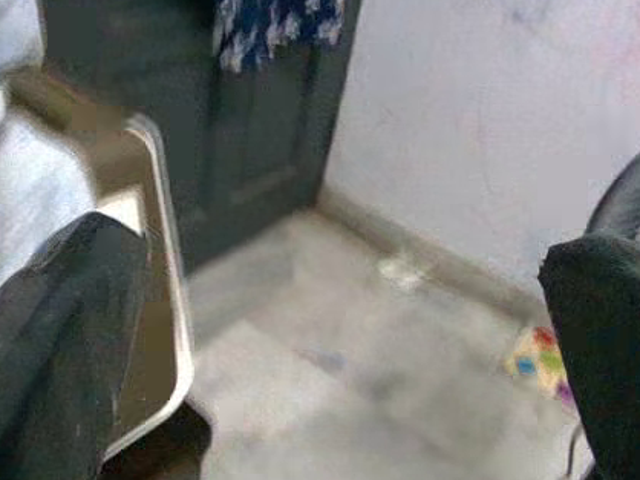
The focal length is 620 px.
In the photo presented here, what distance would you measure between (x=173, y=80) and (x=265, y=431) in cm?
59.9

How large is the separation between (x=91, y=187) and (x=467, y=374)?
3.325 ft

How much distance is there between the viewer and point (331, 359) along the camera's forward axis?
3.899 ft

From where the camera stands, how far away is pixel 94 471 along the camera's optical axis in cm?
8.0

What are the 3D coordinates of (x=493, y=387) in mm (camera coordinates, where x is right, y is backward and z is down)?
(330, -1202, 279)

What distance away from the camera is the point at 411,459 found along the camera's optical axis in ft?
3.42

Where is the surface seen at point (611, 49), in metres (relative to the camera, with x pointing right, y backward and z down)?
(0.515, -1.103, -0.336)

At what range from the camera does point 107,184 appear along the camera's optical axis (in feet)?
1.14

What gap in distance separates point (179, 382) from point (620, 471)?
0.40m

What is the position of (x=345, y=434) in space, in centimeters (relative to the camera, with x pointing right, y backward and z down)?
(4.2, -105.9, 32.8)

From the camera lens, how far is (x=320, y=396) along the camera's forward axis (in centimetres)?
111.5

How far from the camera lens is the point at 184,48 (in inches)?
38.48

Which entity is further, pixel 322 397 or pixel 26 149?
pixel 322 397

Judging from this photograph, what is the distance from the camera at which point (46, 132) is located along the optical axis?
0.34 metres

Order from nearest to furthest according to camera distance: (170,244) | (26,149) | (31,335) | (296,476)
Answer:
1. (31,335)
2. (26,149)
3. (170,244)
4. (296,476)

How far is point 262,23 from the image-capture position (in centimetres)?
92.9

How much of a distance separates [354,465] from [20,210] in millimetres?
843

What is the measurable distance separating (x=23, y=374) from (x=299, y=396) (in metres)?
1.08

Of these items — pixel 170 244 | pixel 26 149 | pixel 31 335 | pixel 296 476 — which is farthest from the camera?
pixel 296 476

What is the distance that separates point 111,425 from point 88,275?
0.03 m

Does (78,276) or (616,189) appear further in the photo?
(616,189)

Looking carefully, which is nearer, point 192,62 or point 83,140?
point 83,140

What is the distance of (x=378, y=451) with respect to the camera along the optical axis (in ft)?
3.42
